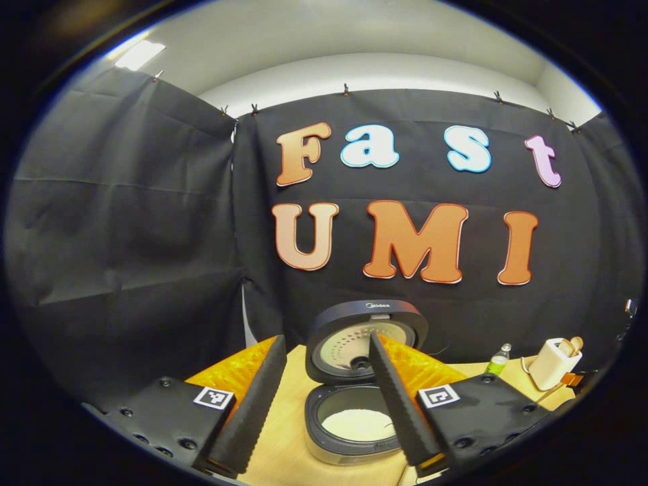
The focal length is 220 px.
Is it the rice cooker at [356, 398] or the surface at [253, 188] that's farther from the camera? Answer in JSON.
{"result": "surface at [253, 188]"}

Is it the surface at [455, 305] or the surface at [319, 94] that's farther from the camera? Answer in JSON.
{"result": "surface at [319, 94]"}

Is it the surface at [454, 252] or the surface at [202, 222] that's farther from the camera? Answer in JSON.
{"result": "surface at [202, 222]"}

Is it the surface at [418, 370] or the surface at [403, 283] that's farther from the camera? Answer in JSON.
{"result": "surface at [403, 283]"}

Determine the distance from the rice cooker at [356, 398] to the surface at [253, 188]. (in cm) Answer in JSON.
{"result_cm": 102.3}

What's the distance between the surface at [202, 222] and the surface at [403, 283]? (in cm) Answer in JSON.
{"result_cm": 87.3}

